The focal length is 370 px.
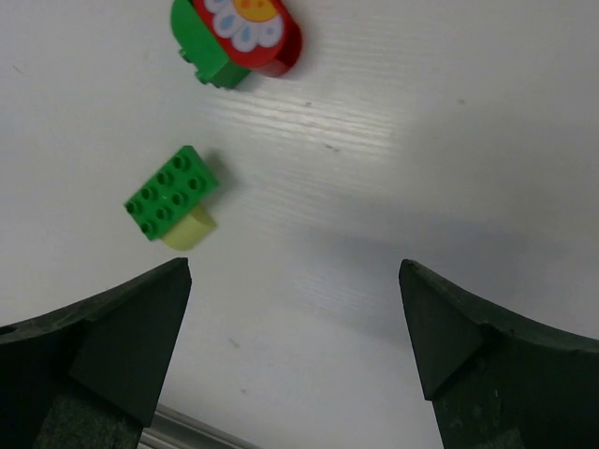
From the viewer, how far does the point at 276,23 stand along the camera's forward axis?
19.0 centimetres

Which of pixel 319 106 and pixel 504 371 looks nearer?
pixel 504 371

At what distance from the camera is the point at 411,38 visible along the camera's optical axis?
20.3 centimetres

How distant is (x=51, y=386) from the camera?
7.1 cm

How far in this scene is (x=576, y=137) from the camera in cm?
19.1

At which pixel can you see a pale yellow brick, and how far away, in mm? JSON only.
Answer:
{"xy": [189, 229], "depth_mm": 248}

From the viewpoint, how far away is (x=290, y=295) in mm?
254

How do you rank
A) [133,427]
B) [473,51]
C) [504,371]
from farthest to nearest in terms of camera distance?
1. [473,51]
2. [133,427]
3. [504,371]

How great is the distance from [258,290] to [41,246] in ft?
0.655

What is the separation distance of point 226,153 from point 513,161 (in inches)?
6.88

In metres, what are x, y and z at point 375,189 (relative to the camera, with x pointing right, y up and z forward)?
(0.041, 0.020, 0.224)

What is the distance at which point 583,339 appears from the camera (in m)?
0.076

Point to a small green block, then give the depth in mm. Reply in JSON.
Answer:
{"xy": [208, 51], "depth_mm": 203}

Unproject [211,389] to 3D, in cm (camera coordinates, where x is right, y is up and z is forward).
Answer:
(-7.6, -13.3, 28.9)

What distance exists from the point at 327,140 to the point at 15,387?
0.632 feet

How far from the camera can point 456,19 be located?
0.642ft

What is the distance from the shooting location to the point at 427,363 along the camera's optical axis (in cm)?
11.6

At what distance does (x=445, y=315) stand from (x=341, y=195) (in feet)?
0.453

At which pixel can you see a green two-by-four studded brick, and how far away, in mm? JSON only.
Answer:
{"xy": [170, 192], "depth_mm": 231}

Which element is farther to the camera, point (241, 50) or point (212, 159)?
point (212, 159)
